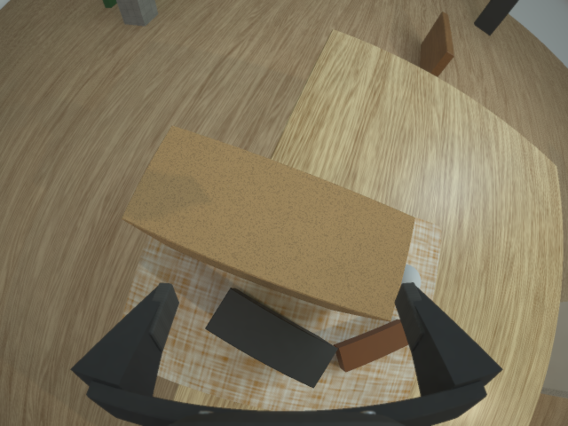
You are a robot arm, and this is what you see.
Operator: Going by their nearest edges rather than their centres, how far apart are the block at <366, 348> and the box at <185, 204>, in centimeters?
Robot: about 4 cm
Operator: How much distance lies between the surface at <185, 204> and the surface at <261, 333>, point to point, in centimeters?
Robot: about 12 cm
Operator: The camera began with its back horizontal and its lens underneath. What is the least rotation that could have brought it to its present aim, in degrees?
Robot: about 17 deg
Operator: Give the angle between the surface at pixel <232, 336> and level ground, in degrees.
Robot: about 0 deg
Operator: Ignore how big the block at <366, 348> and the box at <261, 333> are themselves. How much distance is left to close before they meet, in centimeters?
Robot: about 2 cm
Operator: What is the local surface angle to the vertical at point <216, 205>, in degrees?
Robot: about 90 deg
